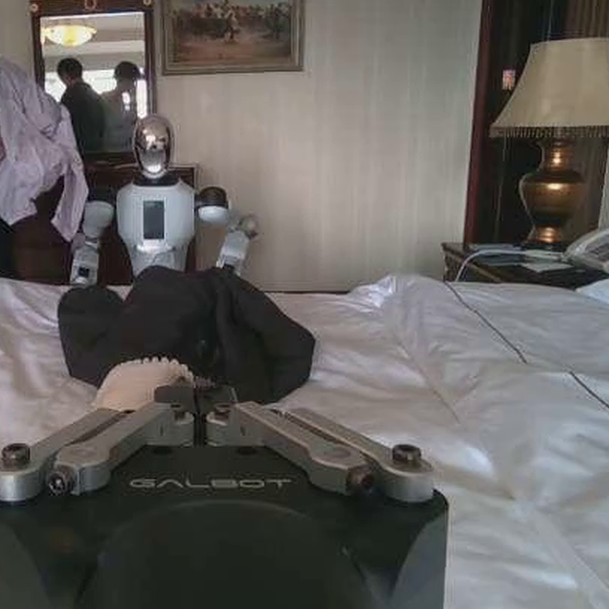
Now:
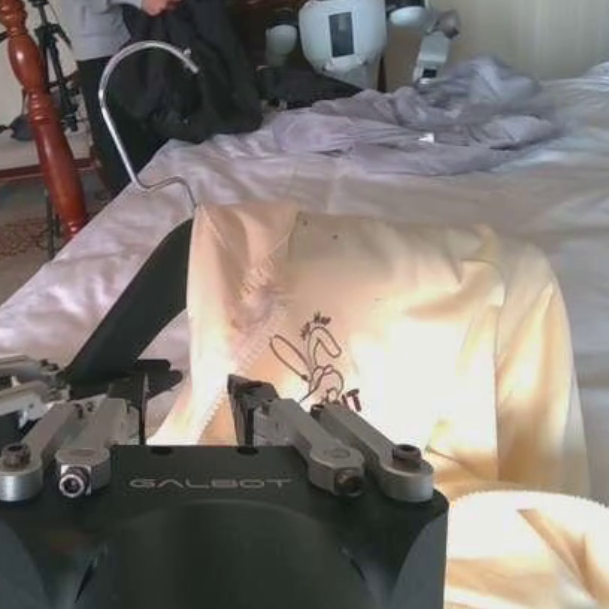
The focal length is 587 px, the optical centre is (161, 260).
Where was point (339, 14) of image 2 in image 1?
[152, 201]
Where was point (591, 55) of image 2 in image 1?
[361, 268]
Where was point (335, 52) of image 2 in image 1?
[146, 235]
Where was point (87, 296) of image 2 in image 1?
out of view
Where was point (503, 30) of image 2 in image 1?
[296, 235]
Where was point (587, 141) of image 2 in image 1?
[347, 363]
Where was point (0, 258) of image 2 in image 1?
out of view
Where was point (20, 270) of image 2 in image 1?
out of view
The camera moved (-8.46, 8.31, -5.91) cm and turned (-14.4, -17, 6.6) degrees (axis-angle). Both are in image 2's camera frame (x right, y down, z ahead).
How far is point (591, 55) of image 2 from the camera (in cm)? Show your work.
In image 1: (361, 268)
Lens distortion: too large to triangulate
Depth ≈ 297.7 cm
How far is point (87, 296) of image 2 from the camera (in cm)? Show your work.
In image 1: out of view, so can't triangulate
Depth ≈ 89.2 cm
